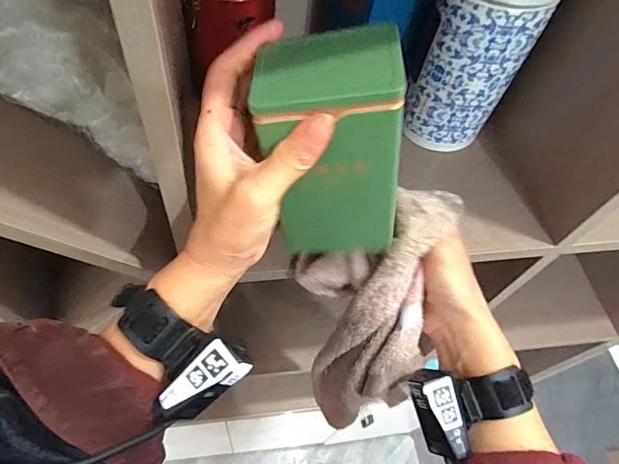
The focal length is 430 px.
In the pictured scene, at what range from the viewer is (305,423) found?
67.53 inches

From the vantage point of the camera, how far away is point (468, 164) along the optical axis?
21.99 inches

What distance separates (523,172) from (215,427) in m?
1.58

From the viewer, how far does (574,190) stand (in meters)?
0.45

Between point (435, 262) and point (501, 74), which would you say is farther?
point (501, 74)

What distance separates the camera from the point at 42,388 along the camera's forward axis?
0.832ft

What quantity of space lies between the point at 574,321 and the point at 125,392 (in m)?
0.93

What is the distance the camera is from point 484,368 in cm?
35.6

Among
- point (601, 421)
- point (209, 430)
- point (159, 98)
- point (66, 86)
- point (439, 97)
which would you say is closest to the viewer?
point (159, 98)

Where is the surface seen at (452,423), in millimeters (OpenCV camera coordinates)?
(110, 151, 342)

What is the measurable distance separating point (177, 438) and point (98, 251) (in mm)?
1510

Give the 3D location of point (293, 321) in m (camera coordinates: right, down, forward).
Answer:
(-0.029, 0.157, 0.746)

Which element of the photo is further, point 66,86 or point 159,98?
point 66,86

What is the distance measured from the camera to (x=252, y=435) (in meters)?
1.69

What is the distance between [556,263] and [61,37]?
0.94 meters

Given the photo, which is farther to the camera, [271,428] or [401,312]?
[271,428]

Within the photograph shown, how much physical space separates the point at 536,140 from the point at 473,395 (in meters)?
0.28

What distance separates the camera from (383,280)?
35.5cm

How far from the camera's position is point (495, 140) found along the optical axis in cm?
53.6

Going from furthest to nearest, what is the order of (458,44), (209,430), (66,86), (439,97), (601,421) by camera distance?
(209,430) → (601,421) → (439,97) → (458,44) → (66,86)

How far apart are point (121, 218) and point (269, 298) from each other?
1.304ft

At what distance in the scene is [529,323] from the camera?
3.177 ft

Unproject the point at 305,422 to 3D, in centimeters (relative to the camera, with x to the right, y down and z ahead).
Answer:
(-2.0, 77.8, 171.5)
